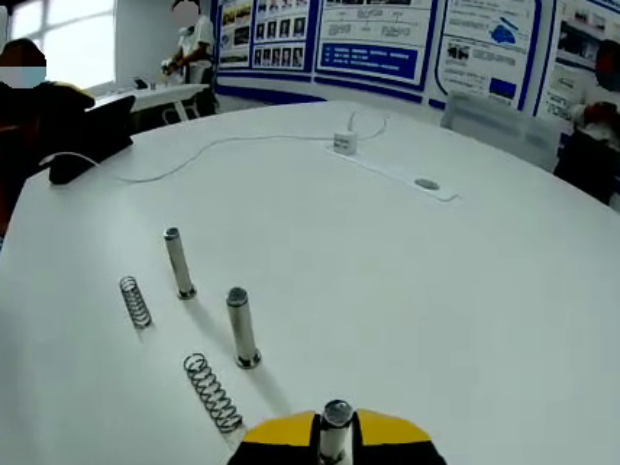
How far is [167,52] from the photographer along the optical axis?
3614 millimetres

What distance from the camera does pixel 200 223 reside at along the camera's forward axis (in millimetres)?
321

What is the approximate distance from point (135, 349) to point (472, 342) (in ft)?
0.814

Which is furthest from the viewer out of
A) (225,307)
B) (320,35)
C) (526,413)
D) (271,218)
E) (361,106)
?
(320,35)

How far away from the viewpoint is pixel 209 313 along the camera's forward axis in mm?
213

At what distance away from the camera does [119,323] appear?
0.646 ft

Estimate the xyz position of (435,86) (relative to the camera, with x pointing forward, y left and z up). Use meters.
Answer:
(1.943, -0.887, 1.113)

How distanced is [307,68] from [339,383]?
318.3 cm

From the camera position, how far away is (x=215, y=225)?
31.8 centimetres

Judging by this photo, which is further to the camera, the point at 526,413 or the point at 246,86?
the point at 246,86

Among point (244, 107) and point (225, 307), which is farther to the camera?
point (244, 107)

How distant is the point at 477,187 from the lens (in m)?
0.476

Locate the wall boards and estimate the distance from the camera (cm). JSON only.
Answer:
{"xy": [391, 13], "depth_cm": 191.4}

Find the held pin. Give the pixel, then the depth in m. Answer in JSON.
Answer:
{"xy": [336, 416], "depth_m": 0.098}

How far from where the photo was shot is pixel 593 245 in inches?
13.85

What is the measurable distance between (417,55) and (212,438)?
8.102ft

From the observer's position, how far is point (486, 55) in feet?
5.095

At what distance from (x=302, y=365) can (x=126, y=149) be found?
657mm

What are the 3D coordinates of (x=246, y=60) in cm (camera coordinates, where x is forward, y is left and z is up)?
(348.5, 85.7, 226.4)
